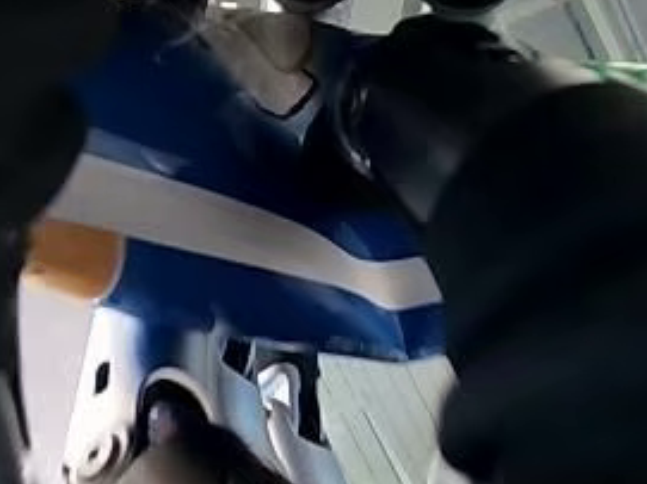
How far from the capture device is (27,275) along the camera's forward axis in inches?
4.78

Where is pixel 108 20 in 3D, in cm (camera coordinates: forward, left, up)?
(6.6, 1.9, 1.9)

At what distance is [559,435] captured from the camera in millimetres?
78

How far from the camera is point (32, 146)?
0.064 metres

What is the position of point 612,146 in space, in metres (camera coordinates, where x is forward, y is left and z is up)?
(0.088, -0.031, 0.010)

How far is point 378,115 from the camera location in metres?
0.126

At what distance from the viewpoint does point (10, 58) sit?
2.27 inches

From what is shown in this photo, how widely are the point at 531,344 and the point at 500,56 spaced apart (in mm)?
54

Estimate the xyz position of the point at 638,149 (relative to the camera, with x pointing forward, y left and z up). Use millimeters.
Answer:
(86, -33, 9)

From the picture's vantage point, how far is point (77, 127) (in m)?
0.071

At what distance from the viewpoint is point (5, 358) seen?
95mm

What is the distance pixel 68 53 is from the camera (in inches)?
2.46

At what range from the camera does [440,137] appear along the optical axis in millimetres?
113
